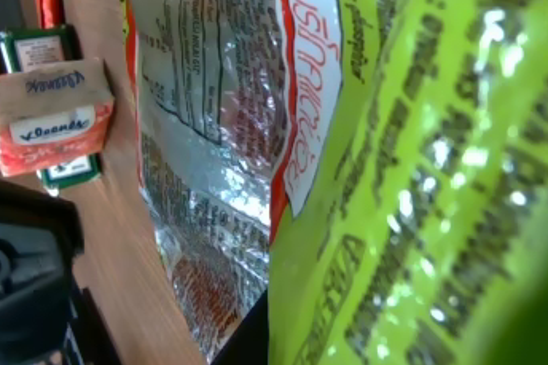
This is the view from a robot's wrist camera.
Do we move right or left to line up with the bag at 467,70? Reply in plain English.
With respect to the fingers, the bag at 467,70 is located on the right.
